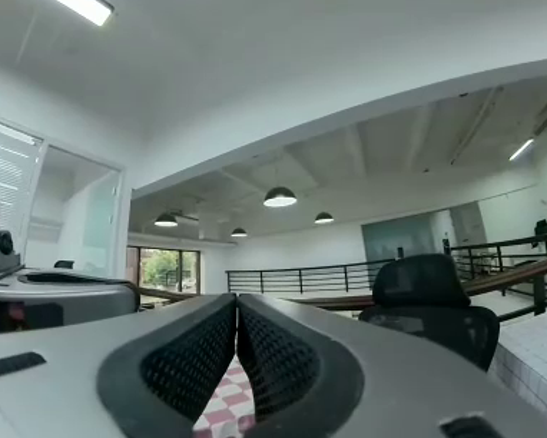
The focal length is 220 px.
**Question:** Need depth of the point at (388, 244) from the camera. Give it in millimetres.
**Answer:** approximately 6282 millimetres

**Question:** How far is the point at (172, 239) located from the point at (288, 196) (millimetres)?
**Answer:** approximately 4009 millimetres

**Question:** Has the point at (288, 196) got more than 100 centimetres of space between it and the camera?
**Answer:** yes

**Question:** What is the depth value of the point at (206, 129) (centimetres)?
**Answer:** approximately 184.0 centimetres

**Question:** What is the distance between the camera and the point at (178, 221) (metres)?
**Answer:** approximately 5.003 metres

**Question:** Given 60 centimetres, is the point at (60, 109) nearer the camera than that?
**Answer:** no

